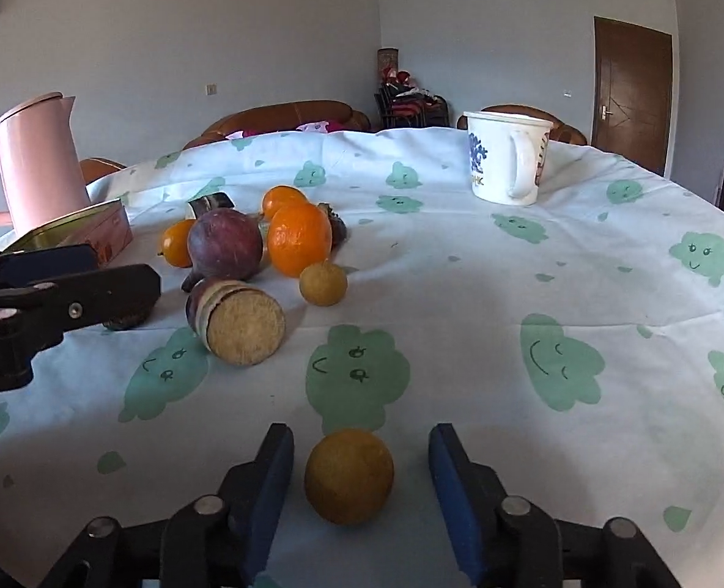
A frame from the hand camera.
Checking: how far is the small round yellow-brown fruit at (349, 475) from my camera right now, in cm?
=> 9.3
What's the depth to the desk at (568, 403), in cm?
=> 13.5
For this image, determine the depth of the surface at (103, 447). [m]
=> 0.121
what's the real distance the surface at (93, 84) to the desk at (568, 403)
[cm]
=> 296.2
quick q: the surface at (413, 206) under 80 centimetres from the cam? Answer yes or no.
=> yes
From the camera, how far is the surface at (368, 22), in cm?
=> 377.3
